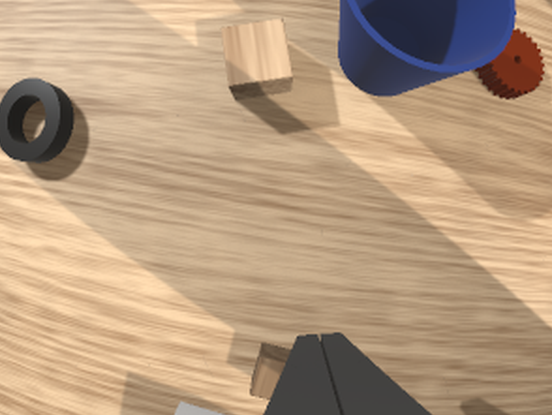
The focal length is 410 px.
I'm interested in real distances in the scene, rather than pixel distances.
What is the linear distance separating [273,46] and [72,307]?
208mm

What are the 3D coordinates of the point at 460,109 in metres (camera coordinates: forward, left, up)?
(0.239, -0.119, 0.062)

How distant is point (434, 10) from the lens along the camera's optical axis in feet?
0.655

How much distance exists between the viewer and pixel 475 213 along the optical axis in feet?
0.792

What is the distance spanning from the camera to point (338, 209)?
0.242 meters

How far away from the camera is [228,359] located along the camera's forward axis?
246 millimetres

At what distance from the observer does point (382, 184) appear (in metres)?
0.241

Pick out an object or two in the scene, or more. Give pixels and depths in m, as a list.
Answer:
- gear (513,68): 0.217 m
- block (267,370): 0.220 m
- cube (258,59): 0.205 m
- cup (419,2): 0.204 m

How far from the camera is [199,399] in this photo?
0.248 metres

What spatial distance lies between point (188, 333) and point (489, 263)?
0.655 ft

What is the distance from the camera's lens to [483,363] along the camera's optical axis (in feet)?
0.806

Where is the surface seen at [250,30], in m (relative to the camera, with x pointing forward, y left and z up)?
(0.204, 0.014, 0.094)

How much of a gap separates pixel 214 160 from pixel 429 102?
138 mm

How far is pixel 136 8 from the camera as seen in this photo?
23.8 centimetres
